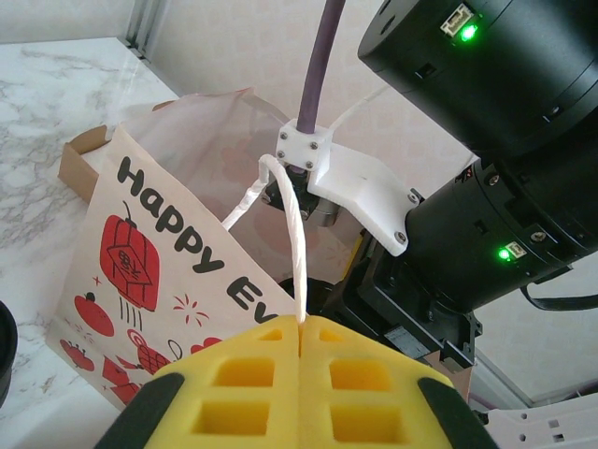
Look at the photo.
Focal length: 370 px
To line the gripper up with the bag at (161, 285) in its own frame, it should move 7.5 cm to the left and 5.3 cm down.
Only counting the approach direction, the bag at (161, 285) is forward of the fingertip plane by 8.3 cm.
